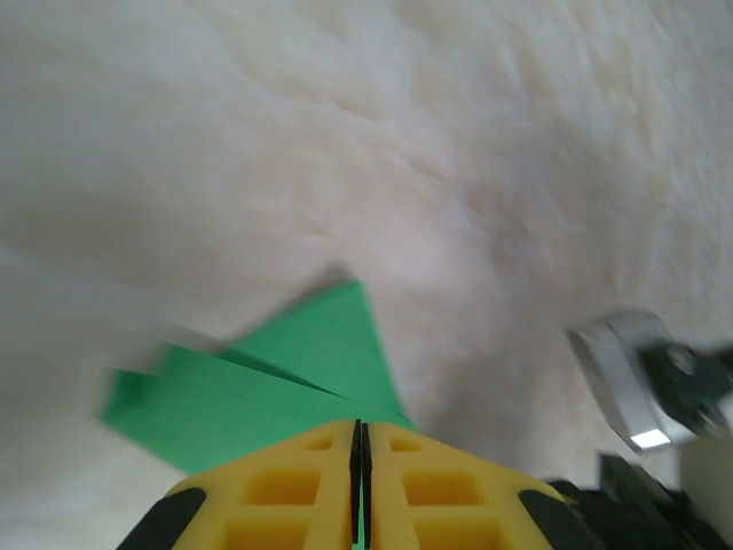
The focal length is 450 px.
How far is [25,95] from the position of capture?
0.317ft

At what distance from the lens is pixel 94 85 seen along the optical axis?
0.105m

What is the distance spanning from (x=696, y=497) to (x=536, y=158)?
162 mm

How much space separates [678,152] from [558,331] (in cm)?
26.3

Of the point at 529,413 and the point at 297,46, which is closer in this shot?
the point at 297,46

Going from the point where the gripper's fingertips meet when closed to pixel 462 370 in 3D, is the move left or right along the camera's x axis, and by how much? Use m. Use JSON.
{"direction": "right", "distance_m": 0.044}

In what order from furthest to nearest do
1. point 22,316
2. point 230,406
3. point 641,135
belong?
1. point 641,135
2. point 230,406
3. point 22,316

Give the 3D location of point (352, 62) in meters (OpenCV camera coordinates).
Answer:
(-0.002, -0.075, 0.155)

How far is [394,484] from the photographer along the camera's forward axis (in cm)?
6.7

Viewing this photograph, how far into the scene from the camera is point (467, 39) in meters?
0.197

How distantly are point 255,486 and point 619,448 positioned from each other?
1.042ft

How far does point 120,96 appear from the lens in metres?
0.109

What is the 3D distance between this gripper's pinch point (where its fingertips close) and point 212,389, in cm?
4.9

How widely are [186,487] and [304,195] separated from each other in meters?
0.096

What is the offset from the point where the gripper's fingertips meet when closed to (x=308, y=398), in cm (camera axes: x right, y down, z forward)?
(-1.6, 0.3, 4.6)

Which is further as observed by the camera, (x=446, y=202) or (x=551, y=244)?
(x=551, y=244)

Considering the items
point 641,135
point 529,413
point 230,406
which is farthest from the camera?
point 641,135

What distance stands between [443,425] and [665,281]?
292mm

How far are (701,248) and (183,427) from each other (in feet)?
1.659

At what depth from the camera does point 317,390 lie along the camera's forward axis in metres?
0.143

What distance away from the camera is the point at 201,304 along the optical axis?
121 mm

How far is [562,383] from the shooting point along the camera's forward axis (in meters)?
0.253

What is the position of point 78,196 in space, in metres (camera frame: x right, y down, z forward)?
(-0.065, -0.019, 0.103)

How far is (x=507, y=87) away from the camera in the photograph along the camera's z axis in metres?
0.218

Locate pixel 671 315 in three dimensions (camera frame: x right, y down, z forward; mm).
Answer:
(267, 31, 381)

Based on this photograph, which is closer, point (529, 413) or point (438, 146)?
point (438, 146)

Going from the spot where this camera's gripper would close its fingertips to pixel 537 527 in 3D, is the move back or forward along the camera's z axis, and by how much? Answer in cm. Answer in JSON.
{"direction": "back", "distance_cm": 3.7}
